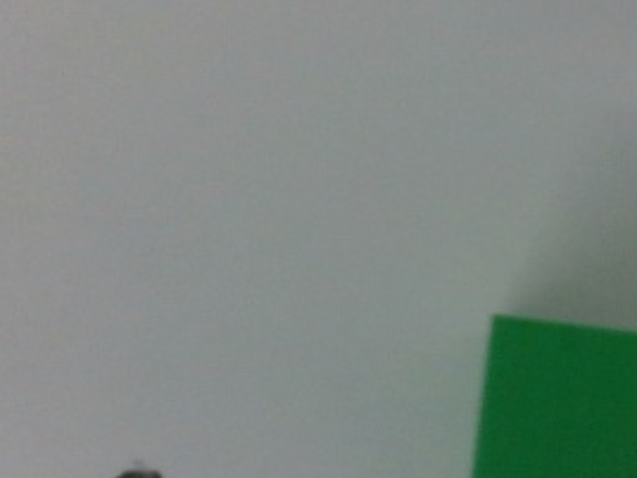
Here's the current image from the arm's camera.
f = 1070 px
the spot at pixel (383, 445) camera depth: 0.22 m
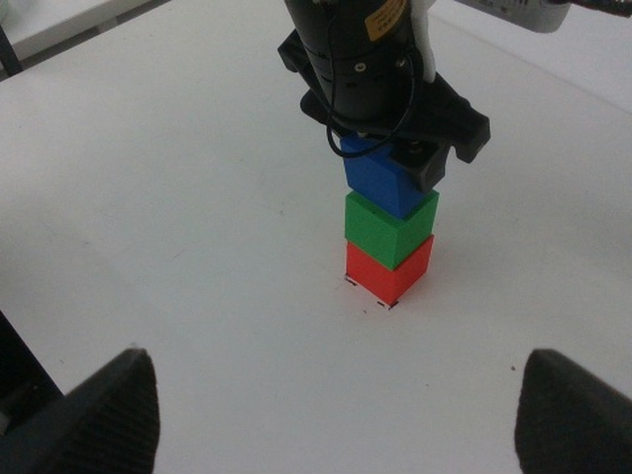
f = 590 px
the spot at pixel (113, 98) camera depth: 0.67 m
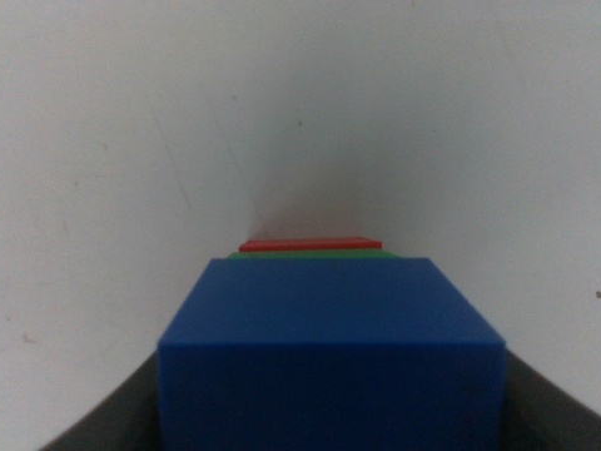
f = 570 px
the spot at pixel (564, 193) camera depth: 0.24 m
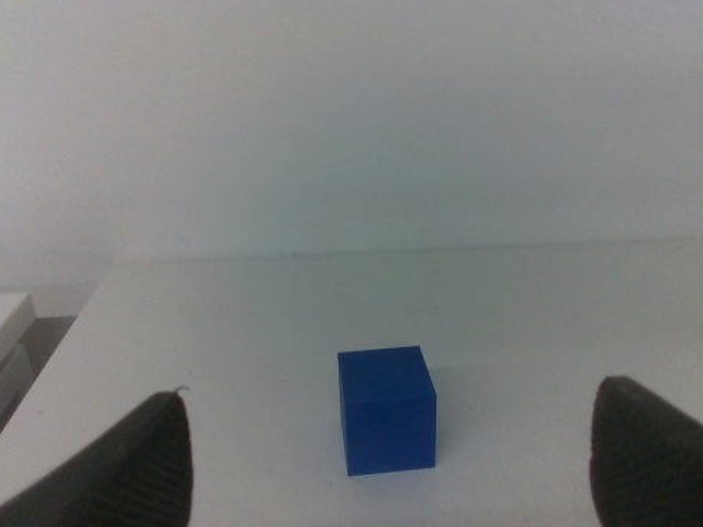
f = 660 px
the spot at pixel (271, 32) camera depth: 0.56 m
